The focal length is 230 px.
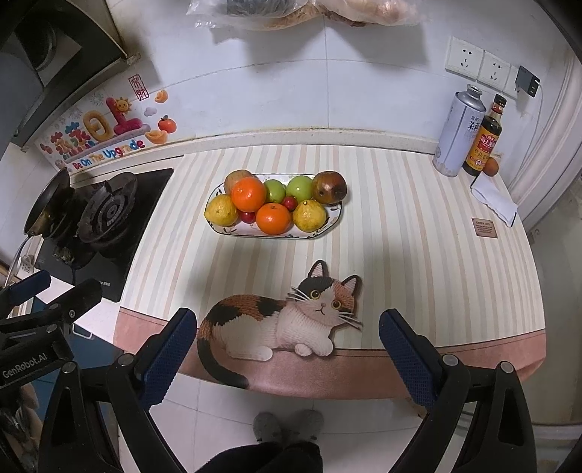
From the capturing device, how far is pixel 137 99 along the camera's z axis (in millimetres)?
452

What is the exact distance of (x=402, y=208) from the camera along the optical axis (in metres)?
0.449

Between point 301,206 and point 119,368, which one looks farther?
point 301,206

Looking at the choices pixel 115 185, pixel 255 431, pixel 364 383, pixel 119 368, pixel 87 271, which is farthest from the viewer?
pixel 255 431

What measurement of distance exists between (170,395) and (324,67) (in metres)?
1.515

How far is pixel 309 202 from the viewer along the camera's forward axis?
1.298 ft

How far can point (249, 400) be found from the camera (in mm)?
910

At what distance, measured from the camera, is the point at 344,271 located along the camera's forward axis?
39.5 centimetres

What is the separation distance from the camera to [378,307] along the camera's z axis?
1.167ft

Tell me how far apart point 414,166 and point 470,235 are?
22.0cm

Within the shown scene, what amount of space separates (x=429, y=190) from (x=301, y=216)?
32.2 cm

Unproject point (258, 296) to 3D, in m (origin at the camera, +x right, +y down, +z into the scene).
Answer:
(-0.055, 0.104, 0.389)

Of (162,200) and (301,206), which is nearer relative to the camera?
(301,206)

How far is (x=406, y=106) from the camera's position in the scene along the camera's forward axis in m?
0.438

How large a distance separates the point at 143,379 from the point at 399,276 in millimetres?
402

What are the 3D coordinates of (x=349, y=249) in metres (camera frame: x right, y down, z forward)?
(0.106, 0.023, 0.415)

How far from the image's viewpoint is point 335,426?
2.640ft

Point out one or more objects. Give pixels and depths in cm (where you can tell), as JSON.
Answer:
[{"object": "gas stove", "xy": [105, 215], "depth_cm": 52.5}, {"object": "can", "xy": [457, 134], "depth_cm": 38.2}, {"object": "cloth", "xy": [493, 202]}, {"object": "oval white plate", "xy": [335, 220], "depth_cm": 41.5}, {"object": "cat-shaped mat", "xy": [288, 319], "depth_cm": 36.4}, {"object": "sauce bottle", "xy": [484, 139]}]
